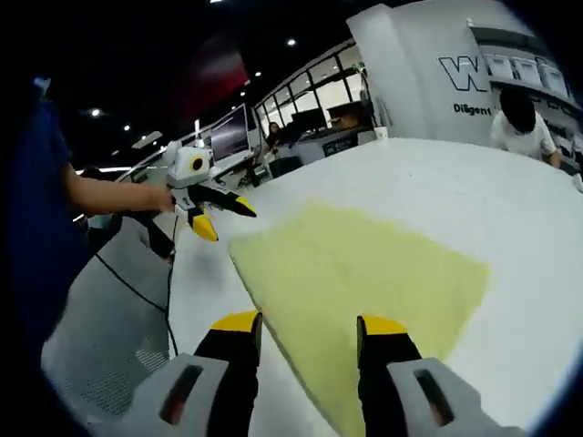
Question: Which lies at the greater depth: pixel (x=247, y=218) or pixel (x=364, y=288)?
Answer: It would be pixel (x=247, y=218).

Question: Which lies at the greater depth: pixel (x=422, y=119) or the garment at (x=364, y=272)?
Answer: It would be pixel (x=422, y=119).

Question: Which lies at the greater depth: pixel (x=385, y=163) or pixel (x=227, y=321)?
Answer: It would be pixel (x=385, y=163).

Question: Which lies at the greater depth: pixel (x=305, y=206) or pixel (x=208, y=378)?
Answer: It would be pixel (x=305, y=206).

Question: Judging from the image, how far is the garment at (x=364, y=272) from pixel (x=247, y=218)?
Answer: 34.6 cm

Question: distance pixel (x=422, y=119) and pixel (x=227, y=321)
Answer: Roughly 272.4 cm.

Question: Next, the distance between pixel (x=385, y=163) and pixel (x=364, y=288).
Answer: Looks like 50.3 cm.

